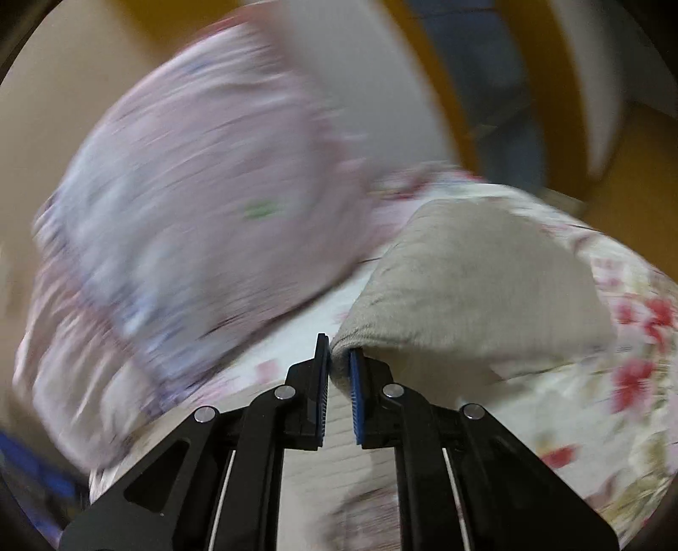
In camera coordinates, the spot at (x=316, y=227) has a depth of 28.2 centimeters.
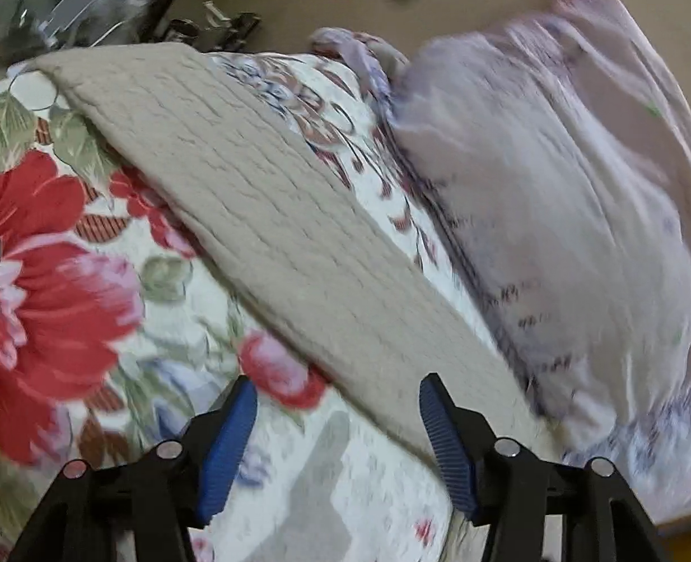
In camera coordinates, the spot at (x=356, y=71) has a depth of 31.3 centimeters.
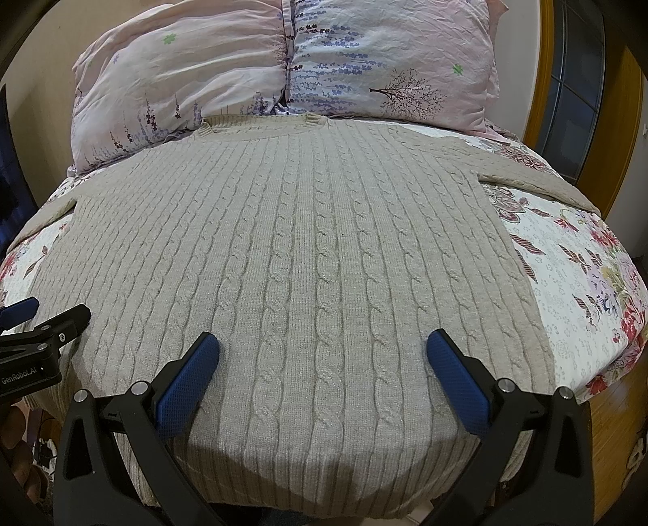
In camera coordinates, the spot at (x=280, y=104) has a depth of 38.1 centimeters.
